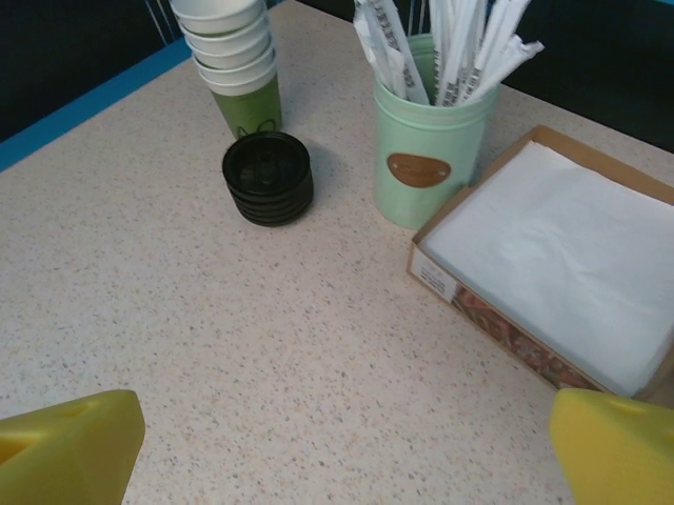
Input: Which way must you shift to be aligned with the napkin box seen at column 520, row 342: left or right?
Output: Looks like right.
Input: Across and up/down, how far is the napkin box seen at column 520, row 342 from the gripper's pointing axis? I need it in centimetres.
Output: Go 14.7 centimetres right and 14.0 centimetres down.
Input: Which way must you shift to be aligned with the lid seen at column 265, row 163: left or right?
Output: Looks like left.
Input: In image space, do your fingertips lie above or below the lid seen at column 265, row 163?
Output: The fingertips appear below the lid seen at column 265, row 163 in the image.
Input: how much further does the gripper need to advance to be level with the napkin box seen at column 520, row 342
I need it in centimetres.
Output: About 20.3 centimetres along the axis.
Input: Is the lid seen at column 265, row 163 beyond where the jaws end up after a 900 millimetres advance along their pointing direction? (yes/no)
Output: no
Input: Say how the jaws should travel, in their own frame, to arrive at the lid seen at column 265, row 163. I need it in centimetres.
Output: Shift 8.2 centimetres left, 3.5 centimetres down and 37.7 centimetres forward.
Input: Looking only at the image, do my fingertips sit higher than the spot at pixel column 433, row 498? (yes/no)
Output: Yes.
